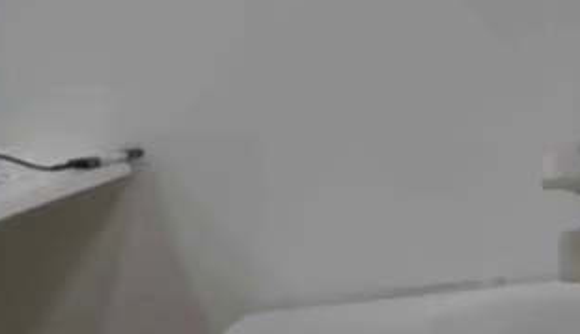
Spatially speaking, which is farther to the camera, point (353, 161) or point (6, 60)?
point (6, 60)

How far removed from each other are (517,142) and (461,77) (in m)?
0.093

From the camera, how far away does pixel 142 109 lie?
0.755m

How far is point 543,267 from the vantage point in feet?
2.147

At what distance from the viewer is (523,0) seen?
0.615m

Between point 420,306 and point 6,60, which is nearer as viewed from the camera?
point 420,306

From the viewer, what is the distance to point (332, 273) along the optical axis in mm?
727

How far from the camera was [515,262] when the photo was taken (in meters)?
0.663

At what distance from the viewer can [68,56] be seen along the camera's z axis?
77.0cm

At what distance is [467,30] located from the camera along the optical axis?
2.088 feet

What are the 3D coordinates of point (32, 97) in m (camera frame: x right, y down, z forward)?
(-0.296, -0.078, 0.792)

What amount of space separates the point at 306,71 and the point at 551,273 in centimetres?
35.6

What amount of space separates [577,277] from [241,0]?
48.1 cm

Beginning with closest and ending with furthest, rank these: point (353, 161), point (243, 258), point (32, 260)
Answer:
point (353, 161), point (243, 258), point (32, 260)

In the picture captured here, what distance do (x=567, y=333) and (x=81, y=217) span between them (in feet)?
1.917

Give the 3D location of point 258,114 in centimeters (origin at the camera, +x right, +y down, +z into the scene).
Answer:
(-3.3, -5.8, 71.8)

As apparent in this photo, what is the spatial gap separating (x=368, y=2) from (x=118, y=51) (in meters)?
0.291

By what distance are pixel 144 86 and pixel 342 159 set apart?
0.794ft

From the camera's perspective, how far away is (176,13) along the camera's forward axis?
0.724 meters

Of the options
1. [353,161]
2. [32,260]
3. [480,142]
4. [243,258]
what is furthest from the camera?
[32,260]

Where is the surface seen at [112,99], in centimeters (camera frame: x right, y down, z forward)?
(-20.0, -7.5, 76.4)

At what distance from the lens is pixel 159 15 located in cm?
73.0

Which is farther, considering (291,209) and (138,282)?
(138,282)
